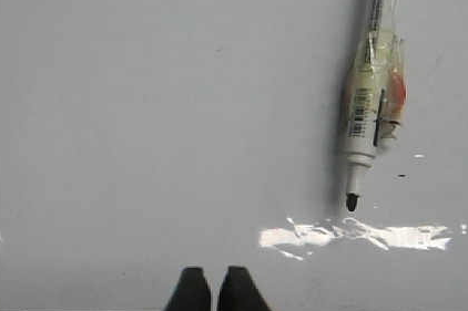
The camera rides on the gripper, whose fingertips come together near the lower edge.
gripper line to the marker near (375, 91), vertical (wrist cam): up by 1.1 centimeters
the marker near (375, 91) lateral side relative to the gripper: right
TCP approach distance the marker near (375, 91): 14.3 centimeters
